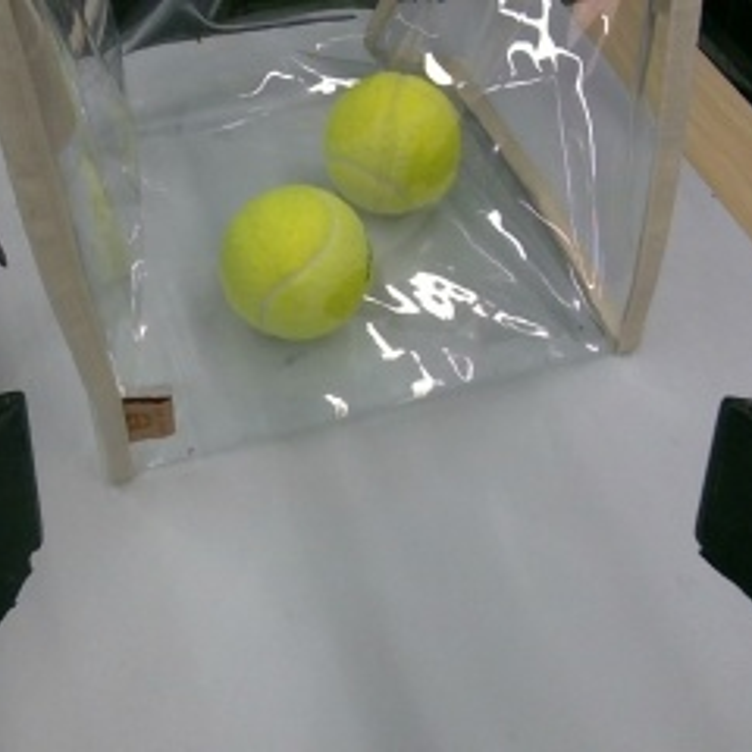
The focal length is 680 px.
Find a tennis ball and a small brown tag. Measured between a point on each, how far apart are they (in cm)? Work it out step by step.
Tennis ball: pixel (292, 242), depth: about 27.3 cm
Small brown tag: pixel (151, 418), depth: about 24.9 cm
Gap in the image plane: about 8.6 cm
Depth gap = 27.3 - 24.9 = 2.4 cm
Distance = sqrt(gap in the image plane^2 + depth gap^2) = sqrt(8.6^2 + 2.4^2) = 8.9 cm
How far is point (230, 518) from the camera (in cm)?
27.8
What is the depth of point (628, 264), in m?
0.297
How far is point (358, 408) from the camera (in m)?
0.305
